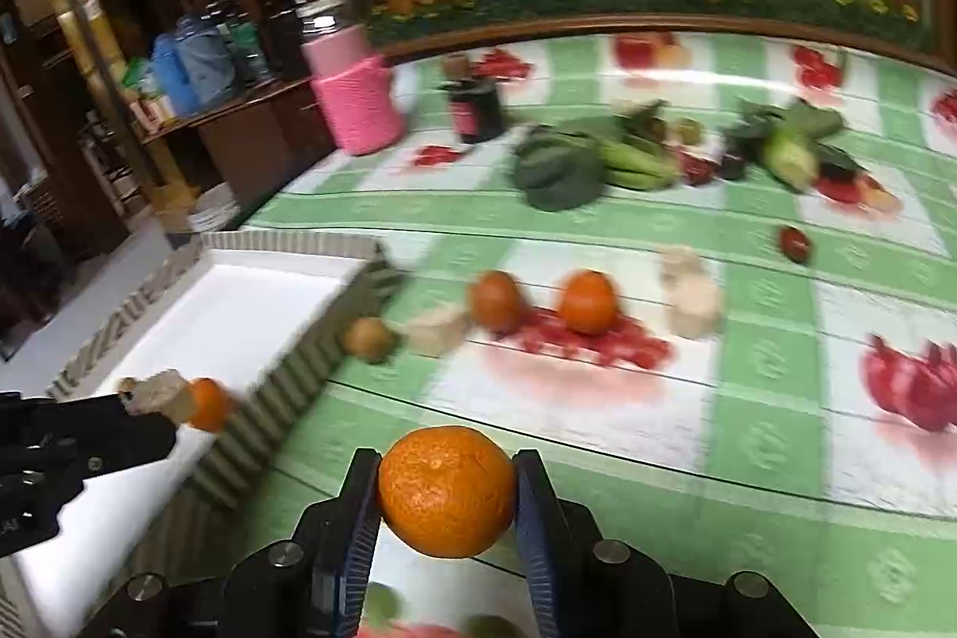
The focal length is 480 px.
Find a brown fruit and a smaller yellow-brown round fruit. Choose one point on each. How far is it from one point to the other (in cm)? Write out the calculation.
Brown fruit: at (498, 304), depth ≈ 23.7 cm
Smaller yellow-brown round fruit: at (368, 340), depth ≈ 25.2 cm
Difference across the image ≈ 6.9 cm
Depth difference = 25.2 − 23.7 = 1.5 cm
Straight-line distance = √(difference across the image² + depth difference²) = √(6.9² + 1.5²) = 7.1 cm
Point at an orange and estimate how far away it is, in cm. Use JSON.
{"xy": [446, 484], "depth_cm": 10.0}
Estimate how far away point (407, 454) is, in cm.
10.7
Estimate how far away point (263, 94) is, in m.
1.307
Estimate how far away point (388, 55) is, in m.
1.209
